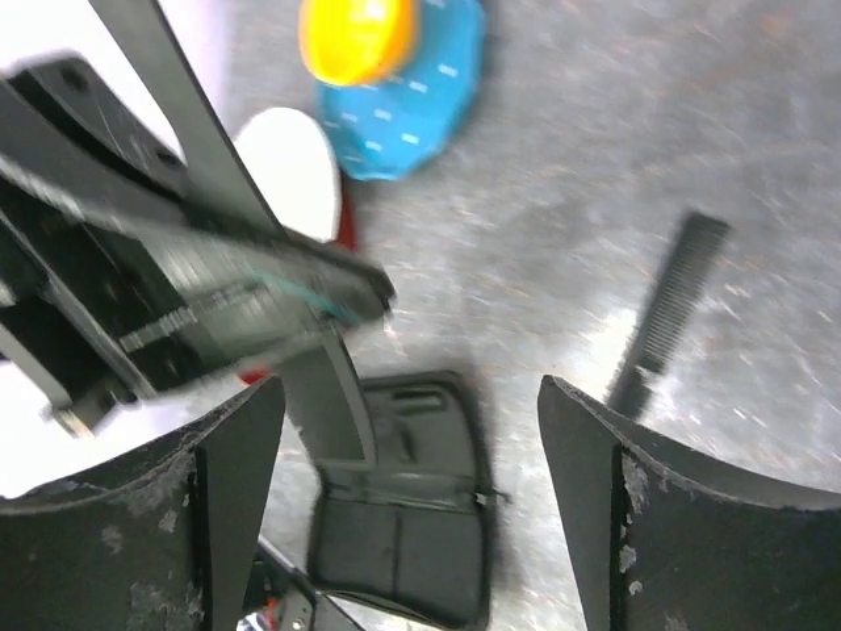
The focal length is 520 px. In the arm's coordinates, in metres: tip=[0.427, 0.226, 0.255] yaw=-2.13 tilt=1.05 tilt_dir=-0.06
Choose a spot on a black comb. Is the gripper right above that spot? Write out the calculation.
Black comb: pixel (702, 235)
Spot straight below the gripper: (651, 345)
Gap right in the image ≈ 0.031 m
Gap up in the image ≈ 0.069 m
Image right, in the arm's axes = (cos(yaw), sin(yaw)) = (cos(-2.13), sin(-2.13)) = (-0.531, -0.848)
Image up, in the arm's axes = (-sin(yaw), cos(yaw)) = (0.848, -0.531)
Move = gap right × image right + gap up × image up = 0.031 × (-0.531, -0.848) + 0.069 × (0.848, -0.531) = (0.042, -0.063) m
New position = tip + move = (0.427, 0.226) + (0.042, -0.063) = (0.469, 0.163) m
Length of the move = √(0.042² + (-0.063)²) = 0.076 m
Lined up (within 0.02 m)? 0.076 ≥ 0.02, so no
